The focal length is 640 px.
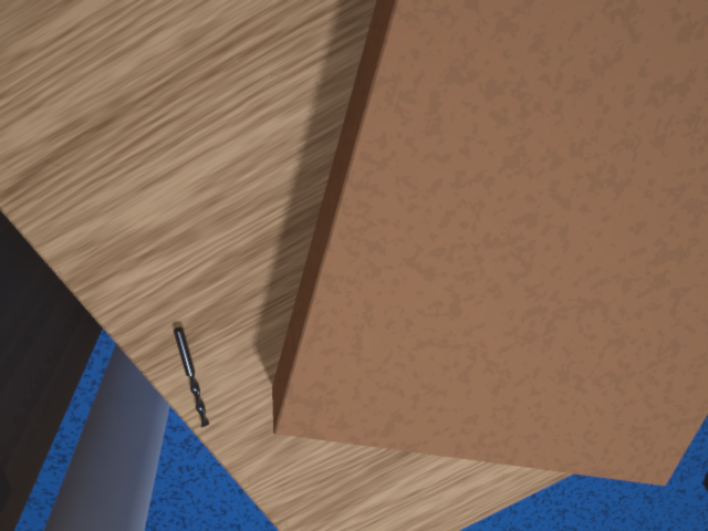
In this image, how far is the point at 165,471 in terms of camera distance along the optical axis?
1068 mm

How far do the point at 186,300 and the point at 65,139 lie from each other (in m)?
0.078

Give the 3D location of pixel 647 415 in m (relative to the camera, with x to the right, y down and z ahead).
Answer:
(0.131, 0.067, 0.285)

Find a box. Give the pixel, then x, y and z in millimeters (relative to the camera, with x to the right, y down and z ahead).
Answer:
(513, 240), at (60, -9, 239)

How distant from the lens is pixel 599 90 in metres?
0.219

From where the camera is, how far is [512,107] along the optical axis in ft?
0.713

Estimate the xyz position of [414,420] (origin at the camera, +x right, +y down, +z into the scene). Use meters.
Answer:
(0.025, 0.065, 0.268)

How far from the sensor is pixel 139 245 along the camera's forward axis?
0.839ft

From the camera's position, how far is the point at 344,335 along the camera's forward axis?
0.246 m

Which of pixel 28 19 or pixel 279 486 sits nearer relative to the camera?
pixel 28 19

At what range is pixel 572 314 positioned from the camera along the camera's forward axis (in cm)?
25.6

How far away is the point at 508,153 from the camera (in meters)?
0.224

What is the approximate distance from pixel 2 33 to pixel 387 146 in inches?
5.41

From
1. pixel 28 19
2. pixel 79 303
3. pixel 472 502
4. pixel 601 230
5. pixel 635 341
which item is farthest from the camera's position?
pixel 79 303

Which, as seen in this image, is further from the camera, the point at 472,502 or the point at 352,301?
the point at 472,502

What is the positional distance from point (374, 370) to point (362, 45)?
12.5cm

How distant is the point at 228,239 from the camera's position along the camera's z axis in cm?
26.0

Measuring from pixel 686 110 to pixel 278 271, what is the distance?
0.166 meters
